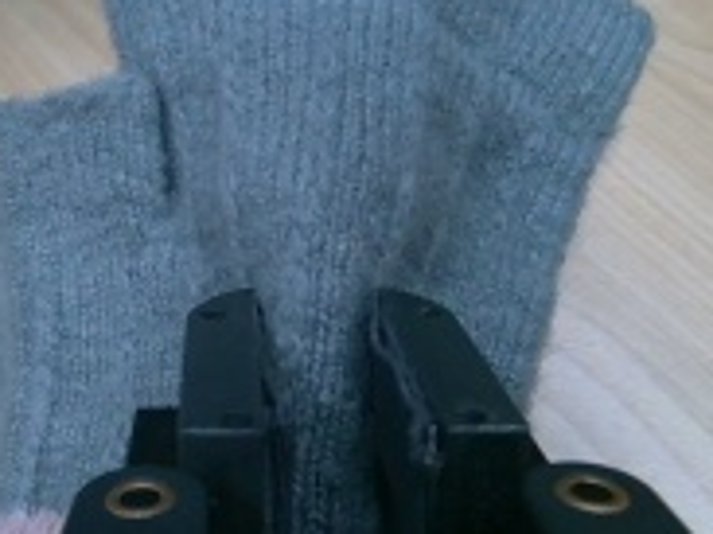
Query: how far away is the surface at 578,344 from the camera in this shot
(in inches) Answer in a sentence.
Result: From where the picture was taken, the surface at 578,344 is about 9.2 inches away.
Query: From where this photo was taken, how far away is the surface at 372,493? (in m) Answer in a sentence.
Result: The camera is separated from the surface at 372,493 by 0.088 meters.
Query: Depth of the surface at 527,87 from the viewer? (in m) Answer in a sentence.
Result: From where the picture was taken, the surface at 527,87 is about 0.113 meters away.
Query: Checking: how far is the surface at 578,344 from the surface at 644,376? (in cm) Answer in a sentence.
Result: The distance from the surface at 578,344 to the surface at 644,376 is 1.8 centimeters.
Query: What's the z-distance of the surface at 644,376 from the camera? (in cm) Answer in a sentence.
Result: The range from the camera to the surface at 644,376 is 23.1 centimeters.
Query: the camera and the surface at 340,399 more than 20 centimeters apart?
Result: No.
